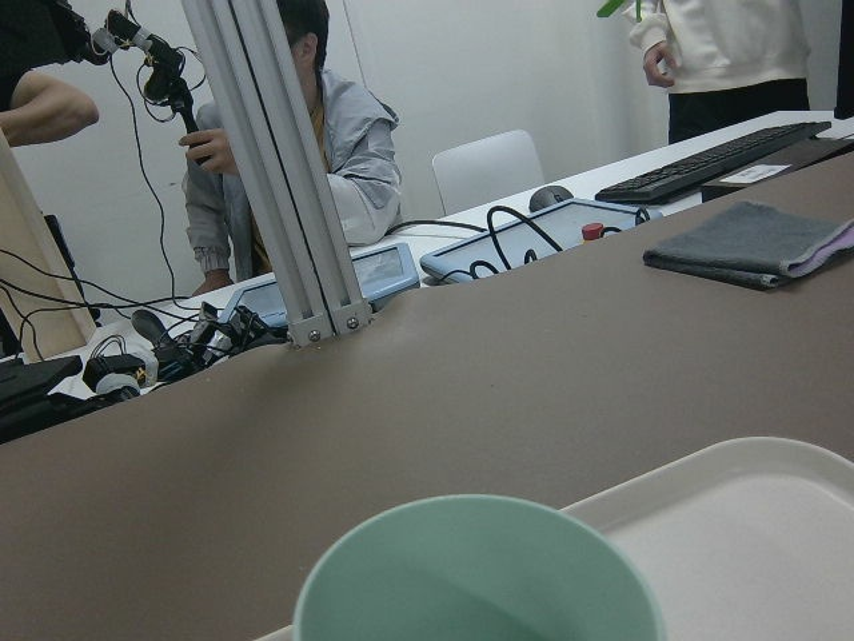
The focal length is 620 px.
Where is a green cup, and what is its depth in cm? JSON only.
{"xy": [443, 568], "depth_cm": 18.9}
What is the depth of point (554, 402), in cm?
35.8
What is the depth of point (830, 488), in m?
0.25
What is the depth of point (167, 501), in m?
0.36
